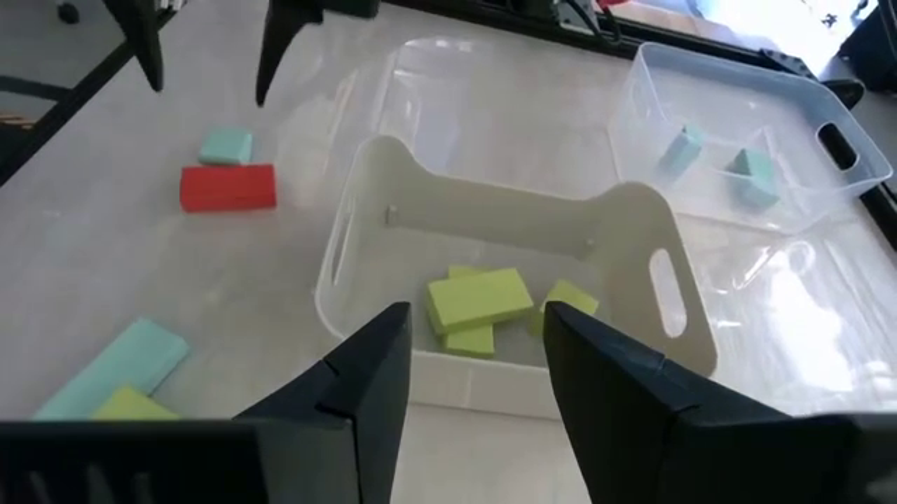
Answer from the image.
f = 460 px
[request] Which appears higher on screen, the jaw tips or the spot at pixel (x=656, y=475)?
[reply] the jaw tips
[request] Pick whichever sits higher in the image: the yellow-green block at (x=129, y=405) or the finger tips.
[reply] the finger tips
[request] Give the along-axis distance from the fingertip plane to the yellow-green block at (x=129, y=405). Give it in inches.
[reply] 2.8 in
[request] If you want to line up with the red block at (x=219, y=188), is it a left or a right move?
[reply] left
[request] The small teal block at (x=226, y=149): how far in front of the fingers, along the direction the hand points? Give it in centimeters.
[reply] 23.7 cm
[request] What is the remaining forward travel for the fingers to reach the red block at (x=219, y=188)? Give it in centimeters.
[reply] 20.6 cm
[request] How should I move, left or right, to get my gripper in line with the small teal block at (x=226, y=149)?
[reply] left
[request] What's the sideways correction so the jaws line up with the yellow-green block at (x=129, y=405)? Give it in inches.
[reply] left: 6.1 in
